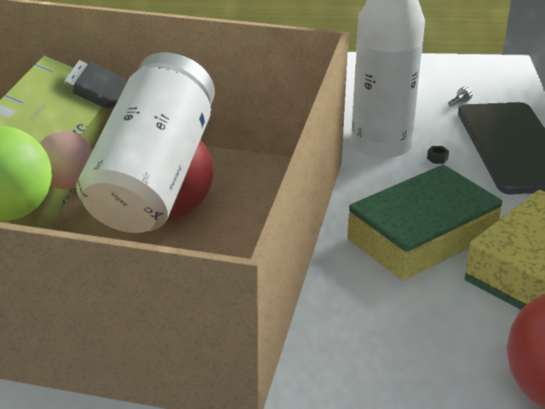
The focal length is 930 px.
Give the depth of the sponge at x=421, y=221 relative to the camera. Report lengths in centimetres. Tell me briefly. Approximately 66.5 cm.
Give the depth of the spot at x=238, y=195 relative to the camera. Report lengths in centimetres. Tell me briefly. Approximately 74.3 cm.
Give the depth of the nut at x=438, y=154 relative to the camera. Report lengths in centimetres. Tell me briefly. Approximately 78.6 cm.
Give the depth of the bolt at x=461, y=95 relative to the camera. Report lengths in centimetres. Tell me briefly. Approximately 87.1 cm.
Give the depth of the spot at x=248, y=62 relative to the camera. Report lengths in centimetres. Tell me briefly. Approximately 75.1 cm.
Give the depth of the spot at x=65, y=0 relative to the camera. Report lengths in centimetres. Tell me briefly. Approximately 112.0 cm.
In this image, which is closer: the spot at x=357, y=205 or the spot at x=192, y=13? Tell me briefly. The spot at x=357, y=205, I think.
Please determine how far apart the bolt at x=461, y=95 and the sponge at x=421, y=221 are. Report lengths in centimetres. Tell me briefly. Looks like 24.5 cm.
